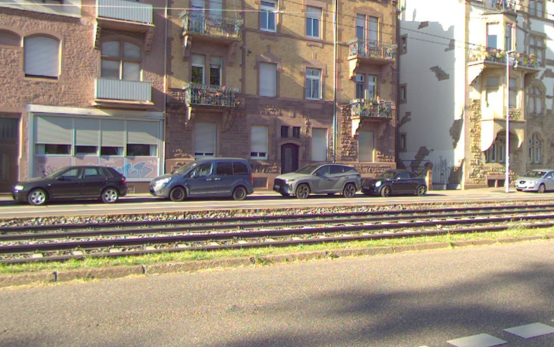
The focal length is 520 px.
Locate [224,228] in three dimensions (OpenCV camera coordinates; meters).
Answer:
(-1.18, 1.20, 11.99)

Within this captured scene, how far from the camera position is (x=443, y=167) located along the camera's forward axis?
36.8 metres

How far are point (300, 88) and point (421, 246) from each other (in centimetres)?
2210

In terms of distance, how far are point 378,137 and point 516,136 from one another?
1185 cm

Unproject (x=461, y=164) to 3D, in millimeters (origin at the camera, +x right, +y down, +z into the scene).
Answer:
(12788, -601, 35458)

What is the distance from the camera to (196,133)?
27.2 meters

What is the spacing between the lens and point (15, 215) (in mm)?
12921

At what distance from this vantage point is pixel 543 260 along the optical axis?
750cm

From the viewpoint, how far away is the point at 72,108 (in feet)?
79.3

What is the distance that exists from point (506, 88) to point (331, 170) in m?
18.5

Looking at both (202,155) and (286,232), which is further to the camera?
(202,155)

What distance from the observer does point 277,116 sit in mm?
29107

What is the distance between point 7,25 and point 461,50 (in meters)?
27.4

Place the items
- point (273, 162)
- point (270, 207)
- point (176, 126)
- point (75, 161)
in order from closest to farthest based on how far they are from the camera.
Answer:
point (270, 207), point (75, 161), point (176, 126), point (273, 162)

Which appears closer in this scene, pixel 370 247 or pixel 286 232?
pixel 370 247

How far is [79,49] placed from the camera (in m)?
24.2

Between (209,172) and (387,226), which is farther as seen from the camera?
(209,172)

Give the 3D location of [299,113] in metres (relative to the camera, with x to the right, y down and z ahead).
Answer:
(1.35, -3.33, 29.75)

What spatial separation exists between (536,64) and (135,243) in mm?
38359

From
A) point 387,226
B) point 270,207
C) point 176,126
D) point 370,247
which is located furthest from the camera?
point 176,126

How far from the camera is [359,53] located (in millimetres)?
30342

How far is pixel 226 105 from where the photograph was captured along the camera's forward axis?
26684 mm

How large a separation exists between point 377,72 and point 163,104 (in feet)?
44.7
